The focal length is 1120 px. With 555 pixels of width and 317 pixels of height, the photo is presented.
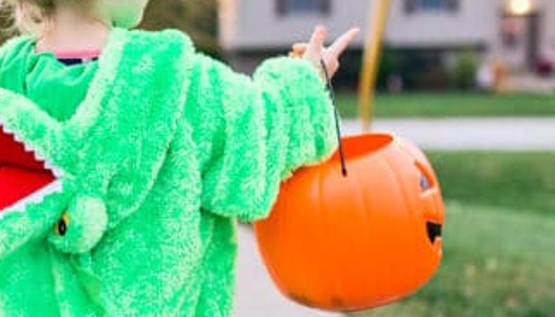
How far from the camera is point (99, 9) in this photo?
6.85 feet

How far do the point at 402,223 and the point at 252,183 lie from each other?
444mm

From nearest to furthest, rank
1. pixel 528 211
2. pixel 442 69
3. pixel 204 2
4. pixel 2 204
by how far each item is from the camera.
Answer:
1. pixel 2 204
2. pixel 528 211
3. pixel 204 2
4. pixel 442 69

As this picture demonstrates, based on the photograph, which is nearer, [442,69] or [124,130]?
[124,130]

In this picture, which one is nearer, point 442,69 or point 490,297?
point 490,297

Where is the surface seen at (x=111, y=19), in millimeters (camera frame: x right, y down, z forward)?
(-314, -262, 2115)

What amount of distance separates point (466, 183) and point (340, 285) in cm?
877

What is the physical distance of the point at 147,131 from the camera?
197 cm

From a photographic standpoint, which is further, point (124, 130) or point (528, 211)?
point (528, 211)

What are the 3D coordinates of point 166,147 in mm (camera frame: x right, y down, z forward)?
(-198, -20, 1998)

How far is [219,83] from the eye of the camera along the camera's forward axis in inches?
81.0

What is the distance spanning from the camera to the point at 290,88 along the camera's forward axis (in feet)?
7.15

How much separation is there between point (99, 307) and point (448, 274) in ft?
14.6

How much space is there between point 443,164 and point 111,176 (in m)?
10.4

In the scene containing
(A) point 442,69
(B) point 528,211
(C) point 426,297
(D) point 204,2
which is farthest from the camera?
(A) point 442,69

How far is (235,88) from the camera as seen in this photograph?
207 centimetres

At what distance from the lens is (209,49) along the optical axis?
30551mm

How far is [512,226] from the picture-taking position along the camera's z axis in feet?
27.1

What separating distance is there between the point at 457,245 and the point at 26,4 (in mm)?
5428

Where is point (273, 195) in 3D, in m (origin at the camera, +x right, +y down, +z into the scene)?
(-0.01, 0.07, 2.15)

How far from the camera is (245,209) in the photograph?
208 centimetres

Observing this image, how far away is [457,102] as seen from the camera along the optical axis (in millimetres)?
26882

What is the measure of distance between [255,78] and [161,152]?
1.02ft
